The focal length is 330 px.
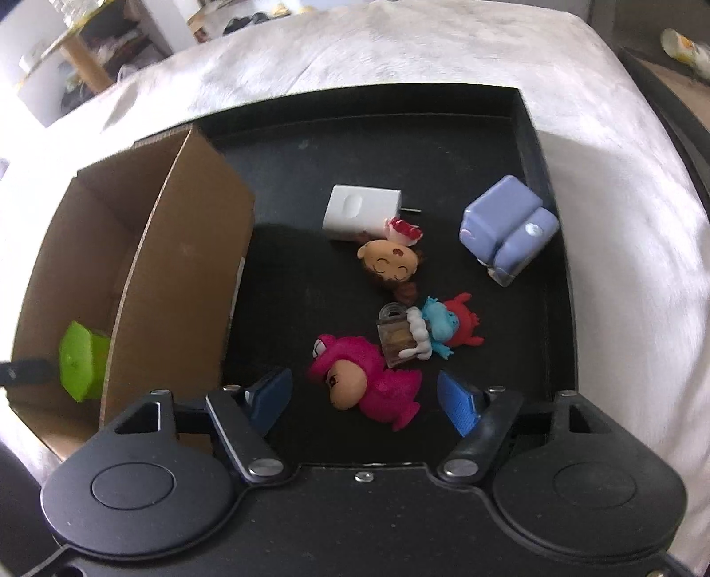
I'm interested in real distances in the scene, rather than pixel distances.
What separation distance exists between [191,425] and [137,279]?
8.9cm

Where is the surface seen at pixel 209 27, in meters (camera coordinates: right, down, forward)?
(-1.146, -1.960, 1.650)

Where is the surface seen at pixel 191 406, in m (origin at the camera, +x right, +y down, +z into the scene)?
(-0.050, 0.033, 0.082)

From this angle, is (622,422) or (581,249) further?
(581,249)

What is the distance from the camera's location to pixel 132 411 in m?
0.071

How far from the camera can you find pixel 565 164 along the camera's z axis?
0.229 m

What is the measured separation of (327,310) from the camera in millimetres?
215

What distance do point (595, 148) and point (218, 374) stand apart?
35.7 centimetres

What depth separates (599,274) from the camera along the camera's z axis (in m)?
0.186

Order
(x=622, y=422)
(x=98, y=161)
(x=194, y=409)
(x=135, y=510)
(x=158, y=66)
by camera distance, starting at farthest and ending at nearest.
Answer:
1. (x=158, y=66)
2. (x=98, y=161)
3. (x=622, y=422)
4. (x=194, y=409)
5. (x=135, y=510)

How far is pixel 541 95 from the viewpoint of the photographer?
266 mm

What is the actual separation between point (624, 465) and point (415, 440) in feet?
0.469

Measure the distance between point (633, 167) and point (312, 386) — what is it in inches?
12.93

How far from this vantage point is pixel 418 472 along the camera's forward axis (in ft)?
0.183

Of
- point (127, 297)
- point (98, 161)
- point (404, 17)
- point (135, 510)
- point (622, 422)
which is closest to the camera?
point (135, 510)

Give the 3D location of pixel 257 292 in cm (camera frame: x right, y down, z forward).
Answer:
(-7.7, 0.0, 23.0)

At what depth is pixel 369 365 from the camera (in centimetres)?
17.3

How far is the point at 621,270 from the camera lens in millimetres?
182

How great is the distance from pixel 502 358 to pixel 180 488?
0.605 feet

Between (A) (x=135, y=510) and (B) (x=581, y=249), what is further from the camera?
(B) (x=581, y=249)

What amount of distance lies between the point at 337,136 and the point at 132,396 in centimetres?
25.7

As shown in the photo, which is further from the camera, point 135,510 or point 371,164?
point 371,164

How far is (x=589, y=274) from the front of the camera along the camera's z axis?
188 mm
